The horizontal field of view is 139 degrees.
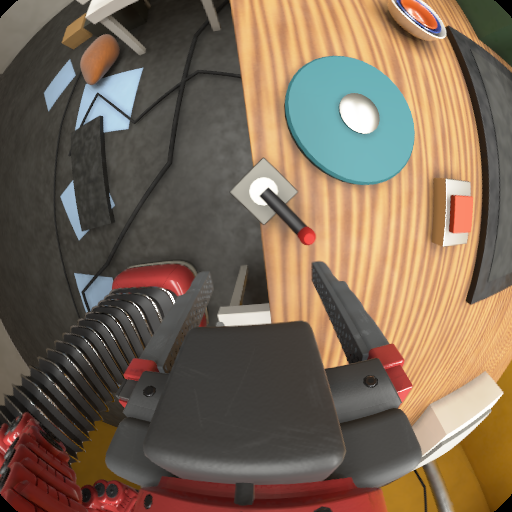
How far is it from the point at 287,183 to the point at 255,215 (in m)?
0.059

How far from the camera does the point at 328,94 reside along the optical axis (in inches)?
8.09

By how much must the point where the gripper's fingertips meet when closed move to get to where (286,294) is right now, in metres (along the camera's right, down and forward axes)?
(0.042, 0.042, 0.145)

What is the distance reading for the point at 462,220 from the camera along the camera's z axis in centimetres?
21.6

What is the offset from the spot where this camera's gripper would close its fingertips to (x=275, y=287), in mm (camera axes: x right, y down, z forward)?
(25, 31, 142)

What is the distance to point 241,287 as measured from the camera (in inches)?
34.43

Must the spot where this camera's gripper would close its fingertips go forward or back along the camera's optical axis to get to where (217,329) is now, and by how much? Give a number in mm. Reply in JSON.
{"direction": "back", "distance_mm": 120}

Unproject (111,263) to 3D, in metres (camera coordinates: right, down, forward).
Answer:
(-0.955, 0.050, 1.167)

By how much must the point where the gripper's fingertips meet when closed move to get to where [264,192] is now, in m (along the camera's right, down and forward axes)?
(0.006, -0.090, 0.069)

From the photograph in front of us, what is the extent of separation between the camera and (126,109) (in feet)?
2.794

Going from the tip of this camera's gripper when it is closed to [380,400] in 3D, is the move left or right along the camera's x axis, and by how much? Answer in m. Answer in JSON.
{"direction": "right", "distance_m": 0.029}

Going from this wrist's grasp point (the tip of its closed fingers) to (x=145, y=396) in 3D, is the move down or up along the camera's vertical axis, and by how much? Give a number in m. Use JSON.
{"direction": "down", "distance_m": 0.027}

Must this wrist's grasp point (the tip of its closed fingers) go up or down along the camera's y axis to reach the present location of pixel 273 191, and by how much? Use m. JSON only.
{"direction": "up", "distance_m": 0.094}

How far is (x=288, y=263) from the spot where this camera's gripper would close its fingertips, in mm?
136

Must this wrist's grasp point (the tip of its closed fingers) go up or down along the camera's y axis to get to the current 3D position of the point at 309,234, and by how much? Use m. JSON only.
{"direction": "up", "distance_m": 0.040}

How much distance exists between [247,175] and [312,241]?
4.55 inches

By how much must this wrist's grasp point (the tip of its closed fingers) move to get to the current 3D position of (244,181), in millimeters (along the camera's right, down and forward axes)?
(-19, -111, 88)

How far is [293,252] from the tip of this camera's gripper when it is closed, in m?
0.134

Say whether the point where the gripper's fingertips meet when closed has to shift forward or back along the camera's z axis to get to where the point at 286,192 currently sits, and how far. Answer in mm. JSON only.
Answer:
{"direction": "forward", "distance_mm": 91}
